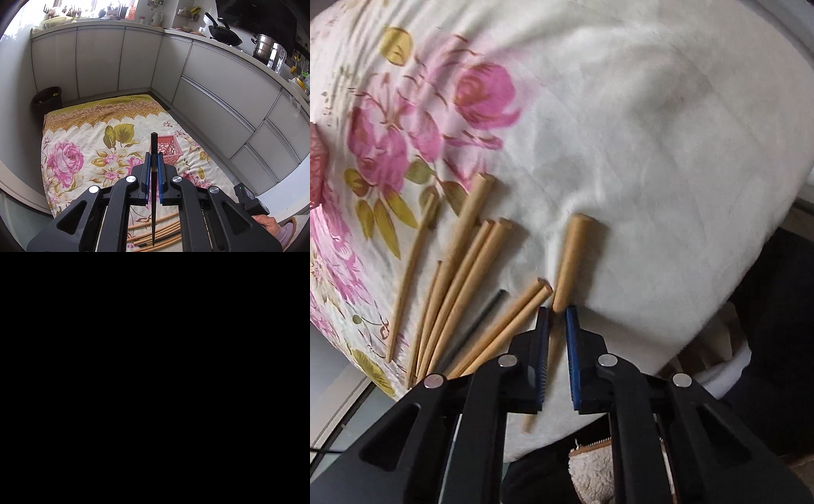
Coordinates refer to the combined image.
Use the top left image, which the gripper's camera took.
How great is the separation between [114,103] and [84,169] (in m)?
0.367

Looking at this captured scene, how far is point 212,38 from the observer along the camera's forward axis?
30.35 inches

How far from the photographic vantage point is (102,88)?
101.3cm

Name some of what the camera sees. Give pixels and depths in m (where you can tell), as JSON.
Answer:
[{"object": "dark chopstick", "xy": [154, 143], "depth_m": 0.129}, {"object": "pink perforated basket", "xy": [169, 149], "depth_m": 0.365}, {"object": "dark waste bin", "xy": [47, 98]}, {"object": "steel pot", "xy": [264, 46]}, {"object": "wok", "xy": [224, 33]}, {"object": "floral cloth", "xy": [77, 139], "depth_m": 0.371}]

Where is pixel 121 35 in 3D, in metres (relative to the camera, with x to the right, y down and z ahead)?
(-0.276, -0.762, 0.753)

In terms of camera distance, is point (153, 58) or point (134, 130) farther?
point (153, 58)

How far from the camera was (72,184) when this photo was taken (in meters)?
0.258

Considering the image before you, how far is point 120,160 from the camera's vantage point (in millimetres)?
371

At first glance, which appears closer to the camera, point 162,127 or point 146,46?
point 162,127

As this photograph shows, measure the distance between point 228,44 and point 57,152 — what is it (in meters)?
1.294

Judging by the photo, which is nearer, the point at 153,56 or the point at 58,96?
the point at 58,96

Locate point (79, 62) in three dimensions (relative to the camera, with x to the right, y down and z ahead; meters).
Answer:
(-0.601, -0.517, 0.710)

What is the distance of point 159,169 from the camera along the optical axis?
9.8cm

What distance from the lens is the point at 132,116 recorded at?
541 millimetres

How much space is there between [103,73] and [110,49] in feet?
0.744

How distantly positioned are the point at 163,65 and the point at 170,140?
3.172ft

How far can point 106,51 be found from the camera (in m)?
0.791

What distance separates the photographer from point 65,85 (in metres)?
0.756
